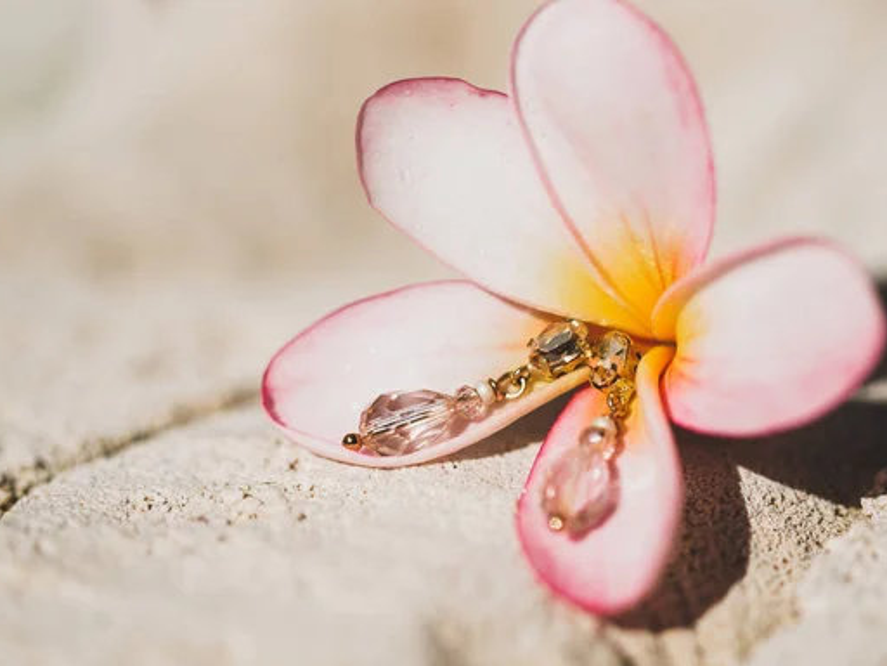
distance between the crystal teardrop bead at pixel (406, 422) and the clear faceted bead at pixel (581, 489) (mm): 24
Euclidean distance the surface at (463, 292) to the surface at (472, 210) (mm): 11
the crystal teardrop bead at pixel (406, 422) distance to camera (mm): 158
